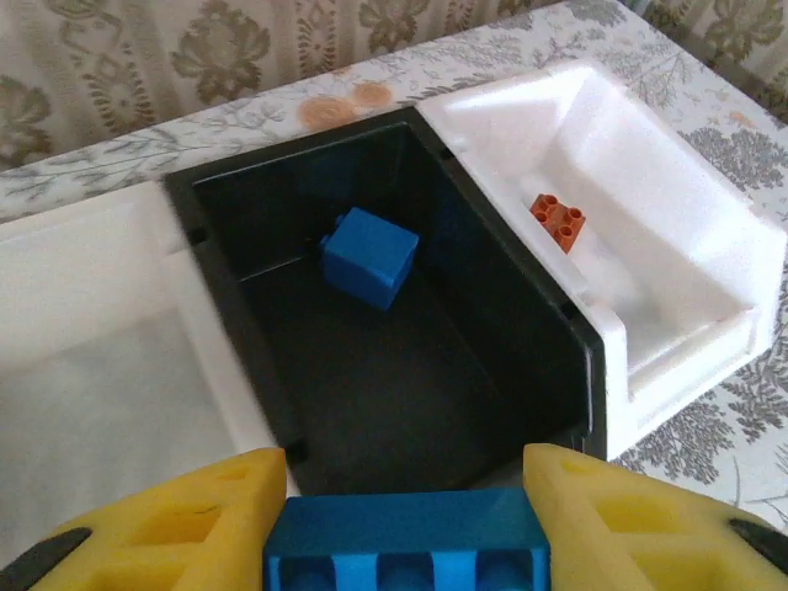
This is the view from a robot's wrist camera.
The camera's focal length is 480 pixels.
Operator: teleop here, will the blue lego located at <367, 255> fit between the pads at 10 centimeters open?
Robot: yes
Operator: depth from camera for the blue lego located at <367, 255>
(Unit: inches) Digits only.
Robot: 9.4
